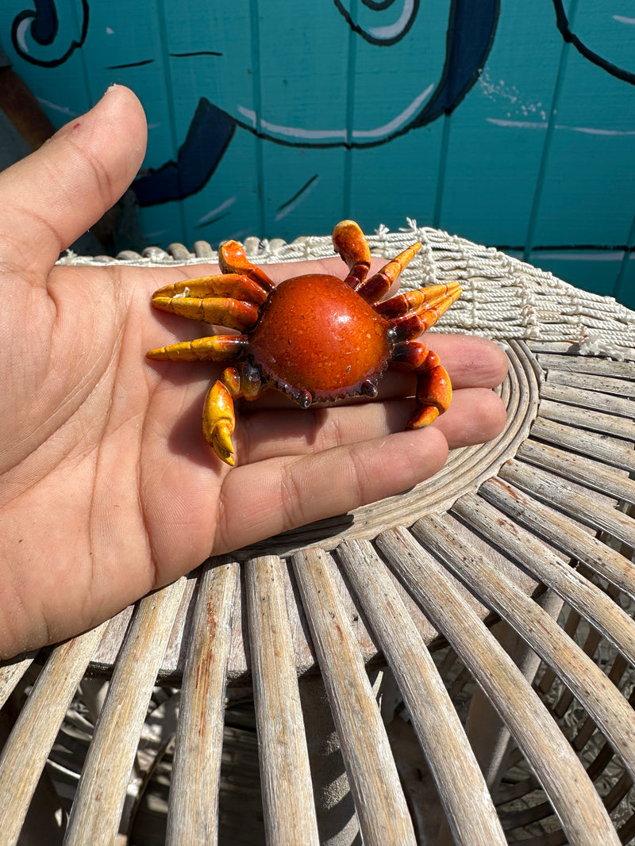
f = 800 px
**Before I go further, how long is the resin crab figurine seen at (307, 334) (centimeters)?**
7.0 cm

**How far back from the lens is the resin crab figurine seen at (307, 334) (centimeters)?**
18.8 cm

